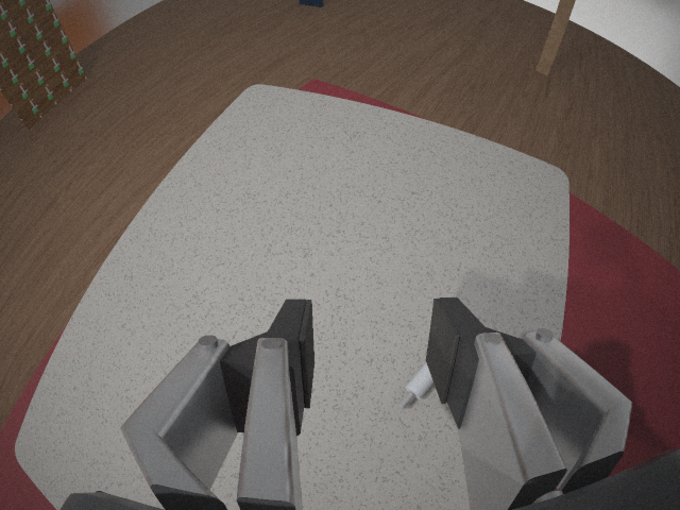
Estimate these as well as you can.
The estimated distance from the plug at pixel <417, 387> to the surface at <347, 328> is six centimetres.
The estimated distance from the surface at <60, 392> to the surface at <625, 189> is two hundred nineteen centimetres.
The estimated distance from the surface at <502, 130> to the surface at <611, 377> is one hundred sixty-nine centimetres.
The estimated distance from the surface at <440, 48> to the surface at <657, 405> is two hundred forty-five centimetres.
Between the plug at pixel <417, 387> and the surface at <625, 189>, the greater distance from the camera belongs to the surface at <625, 189>.
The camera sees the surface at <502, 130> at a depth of one hundred fifty-five centimetres.
